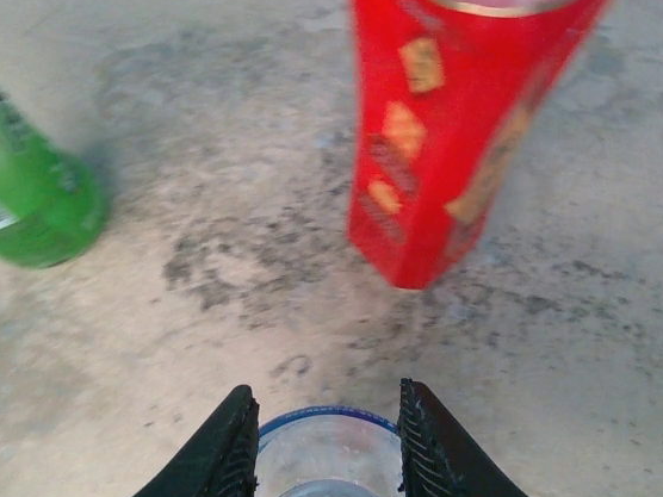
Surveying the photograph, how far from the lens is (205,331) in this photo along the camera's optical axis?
25.0 centimetres

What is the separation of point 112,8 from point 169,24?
0.167ft

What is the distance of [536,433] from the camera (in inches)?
8.84

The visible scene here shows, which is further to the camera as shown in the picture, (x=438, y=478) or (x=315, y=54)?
(x=315, y=54)

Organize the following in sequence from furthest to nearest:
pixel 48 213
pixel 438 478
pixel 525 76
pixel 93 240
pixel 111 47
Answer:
1. pixel 111 47
2. pixel 93 240
3. pixel 48 213
4. pixel 525 76
5. pixel 438 478

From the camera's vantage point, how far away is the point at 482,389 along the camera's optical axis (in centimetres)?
23.4

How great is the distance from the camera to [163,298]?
0.846ft

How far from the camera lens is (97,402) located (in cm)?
23.6

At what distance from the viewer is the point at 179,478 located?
2.35 inches

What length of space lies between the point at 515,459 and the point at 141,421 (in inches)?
7.23

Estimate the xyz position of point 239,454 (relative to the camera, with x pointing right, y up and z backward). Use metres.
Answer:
(-0.016, -0.035, -0.078)

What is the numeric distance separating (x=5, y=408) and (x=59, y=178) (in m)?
0.12

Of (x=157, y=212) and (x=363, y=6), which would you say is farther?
(x=157, y=212)

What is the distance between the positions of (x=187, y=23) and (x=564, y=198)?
0.29 metres

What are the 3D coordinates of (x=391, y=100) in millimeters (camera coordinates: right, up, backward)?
(19, 48, -151)

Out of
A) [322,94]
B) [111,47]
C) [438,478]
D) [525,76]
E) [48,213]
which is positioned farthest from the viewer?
[111,47]

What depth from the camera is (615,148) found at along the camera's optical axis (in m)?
0.29

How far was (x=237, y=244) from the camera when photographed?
26.9cm

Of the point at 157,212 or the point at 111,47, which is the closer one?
the point at 157,212

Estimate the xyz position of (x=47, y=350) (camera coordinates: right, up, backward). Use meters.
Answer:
(-0.154, -0.055, -0.248)

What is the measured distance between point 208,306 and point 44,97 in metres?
0.20

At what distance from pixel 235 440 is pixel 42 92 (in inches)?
13.36

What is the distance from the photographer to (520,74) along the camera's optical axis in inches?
4.38
